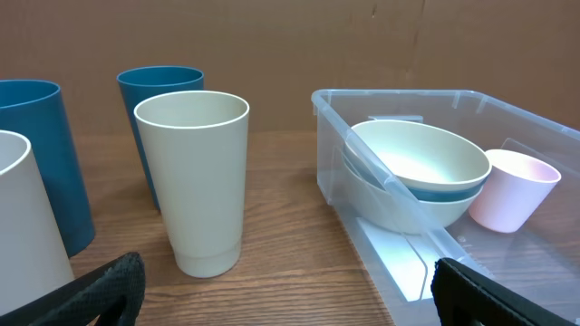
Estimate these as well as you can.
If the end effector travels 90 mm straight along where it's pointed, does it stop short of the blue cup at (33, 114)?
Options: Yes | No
Yes
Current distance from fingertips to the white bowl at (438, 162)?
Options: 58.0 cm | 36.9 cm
36.9 cm
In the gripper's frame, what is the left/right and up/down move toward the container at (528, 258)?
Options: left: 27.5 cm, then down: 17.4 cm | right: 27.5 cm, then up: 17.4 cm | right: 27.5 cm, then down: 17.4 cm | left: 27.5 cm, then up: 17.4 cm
right: 27.5 cm, then down: 17.4 cm
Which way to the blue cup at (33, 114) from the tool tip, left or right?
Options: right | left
left
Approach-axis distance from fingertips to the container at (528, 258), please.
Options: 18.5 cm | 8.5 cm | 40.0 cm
18.5 cm
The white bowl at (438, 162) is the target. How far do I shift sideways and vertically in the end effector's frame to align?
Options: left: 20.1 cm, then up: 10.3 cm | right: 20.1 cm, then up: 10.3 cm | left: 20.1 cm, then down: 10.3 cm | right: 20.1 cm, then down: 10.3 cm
right: 20.1 cm, then down: 10.3 cm
